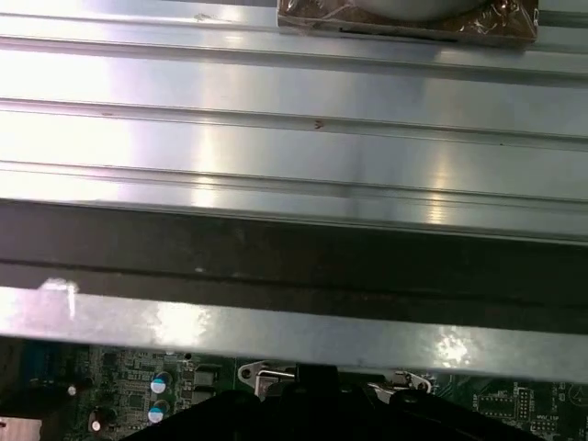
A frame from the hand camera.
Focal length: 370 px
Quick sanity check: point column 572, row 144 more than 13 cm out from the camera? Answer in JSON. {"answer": true}
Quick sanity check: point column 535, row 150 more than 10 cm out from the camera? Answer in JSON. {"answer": true}
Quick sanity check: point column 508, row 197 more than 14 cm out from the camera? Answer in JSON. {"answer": true}
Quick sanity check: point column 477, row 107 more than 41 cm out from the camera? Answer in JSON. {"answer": false}
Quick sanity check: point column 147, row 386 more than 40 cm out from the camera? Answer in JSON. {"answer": false}
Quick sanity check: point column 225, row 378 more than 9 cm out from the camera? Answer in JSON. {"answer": true}
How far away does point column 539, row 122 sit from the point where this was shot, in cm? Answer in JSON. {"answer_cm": 22.6}
